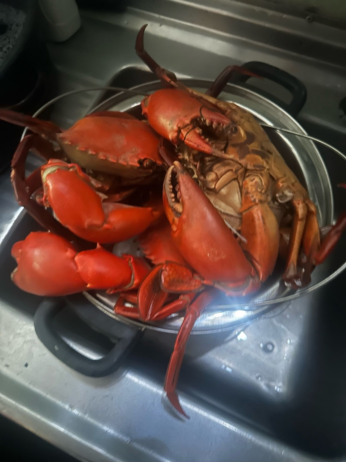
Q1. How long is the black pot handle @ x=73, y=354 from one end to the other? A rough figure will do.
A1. I'd say 10 centimeters.

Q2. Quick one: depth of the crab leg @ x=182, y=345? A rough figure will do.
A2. Depth: 41 centimeters.

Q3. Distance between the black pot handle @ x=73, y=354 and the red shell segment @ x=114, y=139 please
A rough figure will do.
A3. Close to 24 centimeters.

